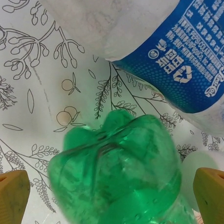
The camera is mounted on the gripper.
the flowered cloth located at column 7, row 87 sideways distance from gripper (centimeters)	5.8 left
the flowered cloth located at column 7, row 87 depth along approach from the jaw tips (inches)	1.2
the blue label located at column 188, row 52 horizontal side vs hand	right
